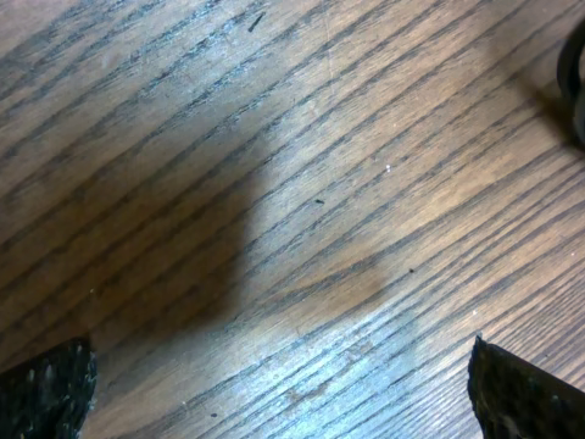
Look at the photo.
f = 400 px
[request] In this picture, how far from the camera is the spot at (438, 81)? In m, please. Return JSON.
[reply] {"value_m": 0.109}
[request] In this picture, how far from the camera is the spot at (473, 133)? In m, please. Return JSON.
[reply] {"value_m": 0.115}
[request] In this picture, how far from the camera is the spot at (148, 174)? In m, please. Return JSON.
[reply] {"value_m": 0.093}
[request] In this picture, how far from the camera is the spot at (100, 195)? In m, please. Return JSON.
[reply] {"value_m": 0.091}
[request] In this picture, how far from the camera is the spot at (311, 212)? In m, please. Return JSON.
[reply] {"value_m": 0.106}
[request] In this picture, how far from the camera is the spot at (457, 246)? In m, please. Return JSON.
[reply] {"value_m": 0.121}
